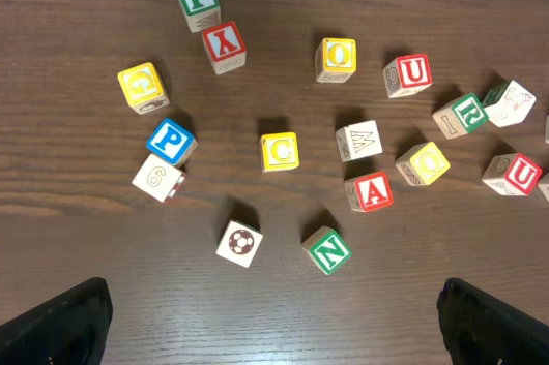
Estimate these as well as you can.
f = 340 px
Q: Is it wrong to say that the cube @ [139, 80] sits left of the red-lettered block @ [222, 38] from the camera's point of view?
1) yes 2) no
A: 2
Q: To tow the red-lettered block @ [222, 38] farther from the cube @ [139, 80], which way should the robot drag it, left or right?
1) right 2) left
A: 1
